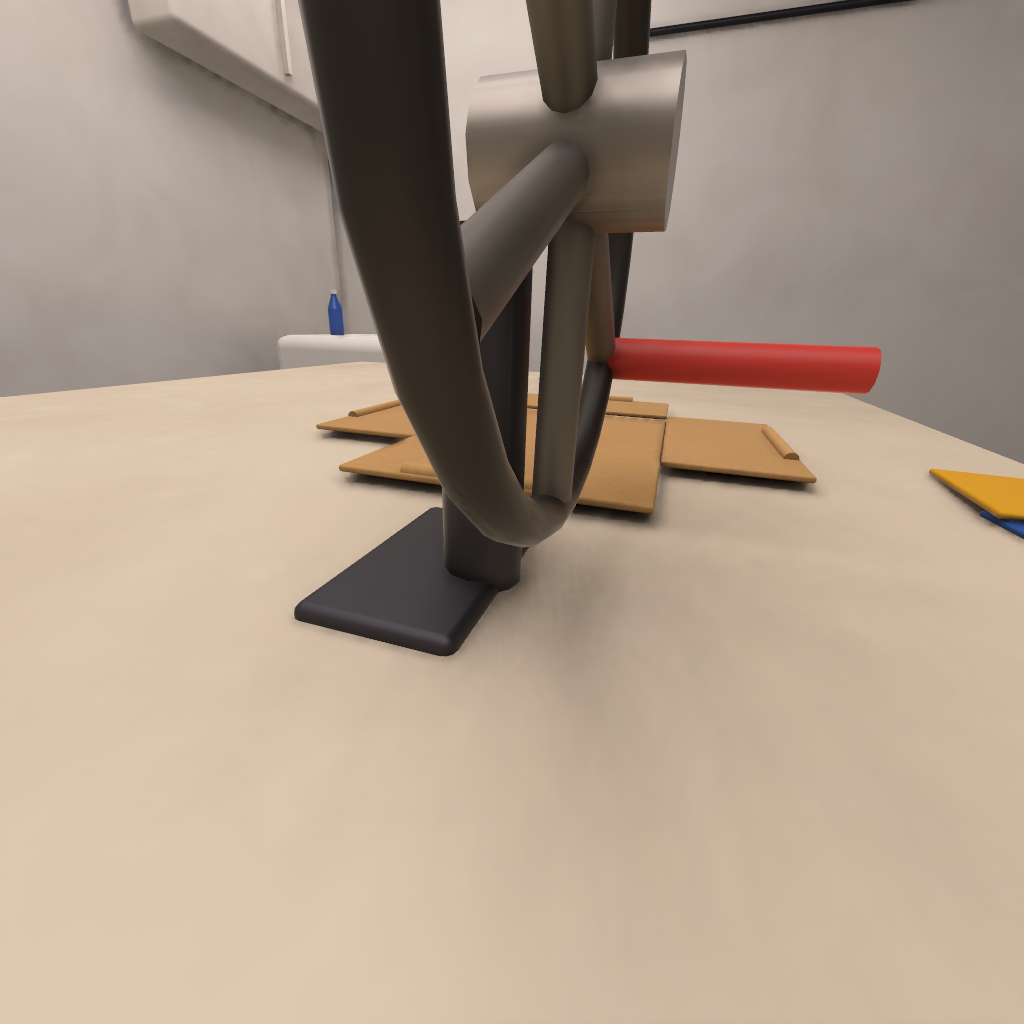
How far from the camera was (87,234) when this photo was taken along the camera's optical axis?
56.70 inches

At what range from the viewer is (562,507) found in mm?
177

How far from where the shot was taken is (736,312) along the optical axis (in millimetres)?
2000

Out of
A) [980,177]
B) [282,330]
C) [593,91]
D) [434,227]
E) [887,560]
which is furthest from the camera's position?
[282,330]

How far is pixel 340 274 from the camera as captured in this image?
8.208 feet

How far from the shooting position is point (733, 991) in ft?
0.274

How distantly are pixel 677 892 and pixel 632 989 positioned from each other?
20mm

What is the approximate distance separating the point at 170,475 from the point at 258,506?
0.108 metres

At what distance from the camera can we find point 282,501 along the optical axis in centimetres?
30.0

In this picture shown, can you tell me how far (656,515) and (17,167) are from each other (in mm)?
1965

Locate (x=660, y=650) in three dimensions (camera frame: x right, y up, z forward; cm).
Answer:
(5.4, -5.1, 17.2)

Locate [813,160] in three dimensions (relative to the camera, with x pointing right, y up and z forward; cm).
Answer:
(112.7, 131.4, 175.9)

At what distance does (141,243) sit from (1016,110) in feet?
9.678

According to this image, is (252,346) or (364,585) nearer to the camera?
(364,585)

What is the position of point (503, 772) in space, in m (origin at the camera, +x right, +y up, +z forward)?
(-0.002, -0.068, 0.123)

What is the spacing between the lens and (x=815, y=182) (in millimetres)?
1778

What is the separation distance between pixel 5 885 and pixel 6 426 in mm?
574

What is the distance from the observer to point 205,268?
1.807m

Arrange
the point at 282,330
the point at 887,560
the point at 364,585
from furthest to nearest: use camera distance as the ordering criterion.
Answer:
the point at 282,330
the point at 887,560
the point at 364,585

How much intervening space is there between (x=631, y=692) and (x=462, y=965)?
85 millimetres

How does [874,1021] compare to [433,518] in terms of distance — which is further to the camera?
[433,518]

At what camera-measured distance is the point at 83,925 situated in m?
0.090

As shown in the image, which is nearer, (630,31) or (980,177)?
(630,31)
